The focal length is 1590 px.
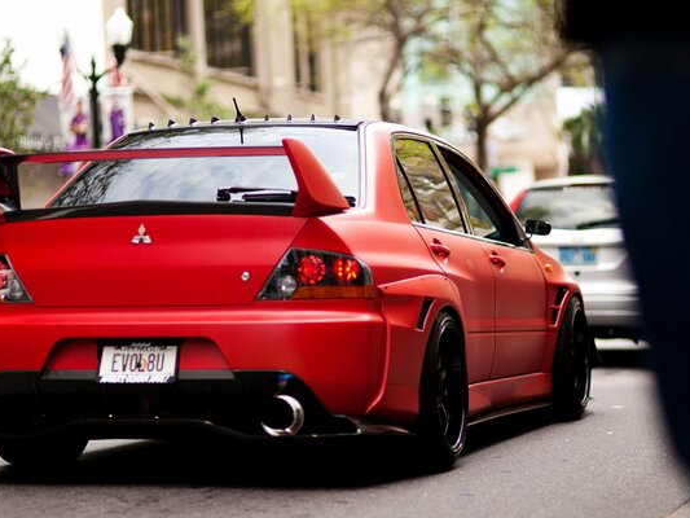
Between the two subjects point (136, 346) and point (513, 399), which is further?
point (513, 399)

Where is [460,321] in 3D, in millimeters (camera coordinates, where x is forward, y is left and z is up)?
(7038, -509, -278)

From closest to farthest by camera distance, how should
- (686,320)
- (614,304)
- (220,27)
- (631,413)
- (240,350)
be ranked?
(686,320)
(240,350)
(631,413)
(614,304)
(220,27)

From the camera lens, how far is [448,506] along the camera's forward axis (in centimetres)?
584

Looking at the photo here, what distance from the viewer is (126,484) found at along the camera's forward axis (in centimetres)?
653

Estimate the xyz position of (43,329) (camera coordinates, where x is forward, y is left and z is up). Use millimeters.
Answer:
(6215, 1175, -275)

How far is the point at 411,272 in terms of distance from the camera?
650 centimetres

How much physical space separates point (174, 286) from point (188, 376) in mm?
364

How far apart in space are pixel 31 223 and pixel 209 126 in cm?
119

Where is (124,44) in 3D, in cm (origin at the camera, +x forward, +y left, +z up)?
(2161, 298, 290)

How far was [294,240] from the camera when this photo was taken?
6041 mm

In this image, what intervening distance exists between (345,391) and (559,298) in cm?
330

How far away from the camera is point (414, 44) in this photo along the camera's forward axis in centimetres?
3936

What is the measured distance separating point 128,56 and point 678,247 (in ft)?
121

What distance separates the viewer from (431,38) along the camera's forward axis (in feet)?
119

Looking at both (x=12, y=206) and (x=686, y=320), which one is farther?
(x=12, y=206)

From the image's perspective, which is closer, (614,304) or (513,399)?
(513,399)

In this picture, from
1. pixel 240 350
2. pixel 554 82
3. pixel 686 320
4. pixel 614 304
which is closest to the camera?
pixel 686 320

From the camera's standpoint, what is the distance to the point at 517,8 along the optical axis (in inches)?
1418

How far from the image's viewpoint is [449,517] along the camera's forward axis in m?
5.59

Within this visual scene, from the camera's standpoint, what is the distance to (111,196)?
676 centimetres

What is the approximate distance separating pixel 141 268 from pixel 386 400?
1078 mm

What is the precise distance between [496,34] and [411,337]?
111 feet
